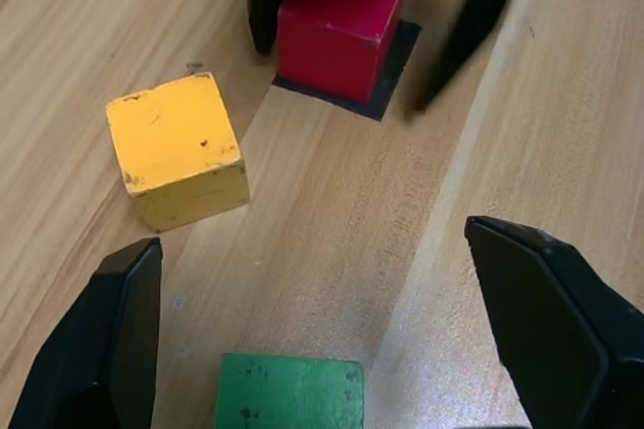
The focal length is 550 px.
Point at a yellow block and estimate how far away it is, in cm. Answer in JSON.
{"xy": [183, 166], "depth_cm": 18.2}
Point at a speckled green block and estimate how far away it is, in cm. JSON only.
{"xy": [281, 402], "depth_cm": 14.8}
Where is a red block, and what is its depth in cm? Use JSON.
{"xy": [339, 13], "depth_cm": 20.2}
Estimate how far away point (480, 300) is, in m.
0.195
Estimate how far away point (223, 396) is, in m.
0.150
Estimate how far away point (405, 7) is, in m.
0.244
